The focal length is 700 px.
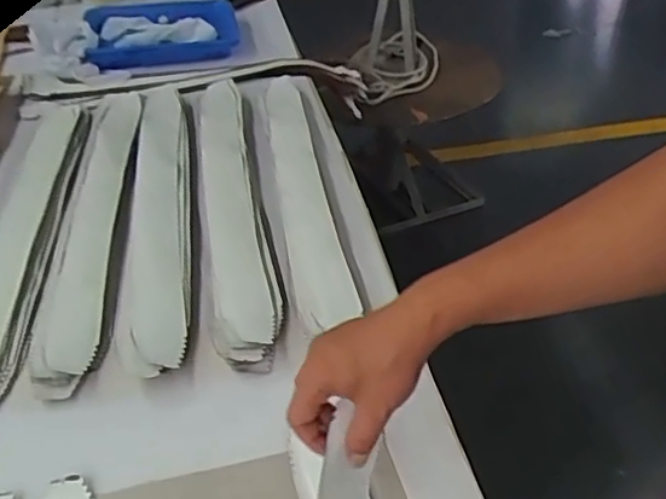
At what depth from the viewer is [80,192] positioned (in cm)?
83.9

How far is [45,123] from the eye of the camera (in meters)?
1.015

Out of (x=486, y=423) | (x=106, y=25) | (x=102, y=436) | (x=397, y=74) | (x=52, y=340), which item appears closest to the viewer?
(x=486, y=423)

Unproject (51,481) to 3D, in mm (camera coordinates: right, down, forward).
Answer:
(-228, 188, 563)

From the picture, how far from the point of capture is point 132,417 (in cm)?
61.0

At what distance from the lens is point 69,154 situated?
0.940 metres

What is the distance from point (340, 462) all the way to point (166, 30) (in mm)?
894

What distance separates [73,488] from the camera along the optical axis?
561 mm

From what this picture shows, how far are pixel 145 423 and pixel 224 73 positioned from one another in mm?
698

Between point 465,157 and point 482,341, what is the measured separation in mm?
1772

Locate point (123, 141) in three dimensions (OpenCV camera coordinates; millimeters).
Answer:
(-281, -145, 933)

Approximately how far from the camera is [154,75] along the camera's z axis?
1.112 m

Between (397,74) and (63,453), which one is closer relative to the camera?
(63,453)

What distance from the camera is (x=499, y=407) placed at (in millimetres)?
536

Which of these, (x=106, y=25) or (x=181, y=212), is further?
(x=106, y=25)

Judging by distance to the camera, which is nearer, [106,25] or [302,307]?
[302,307]

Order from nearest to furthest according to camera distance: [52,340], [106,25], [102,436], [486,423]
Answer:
1. [486,423]
2. [102,436]
3. [52,340]
4. [106,25]

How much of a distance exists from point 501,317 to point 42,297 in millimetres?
492

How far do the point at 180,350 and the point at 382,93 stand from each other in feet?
4.009

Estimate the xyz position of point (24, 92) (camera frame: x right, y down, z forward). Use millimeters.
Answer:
(-484, -247, 1087)

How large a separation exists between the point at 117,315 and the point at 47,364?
9.4 cm

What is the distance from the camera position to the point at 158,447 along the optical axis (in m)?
0.591

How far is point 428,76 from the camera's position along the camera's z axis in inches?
72.75
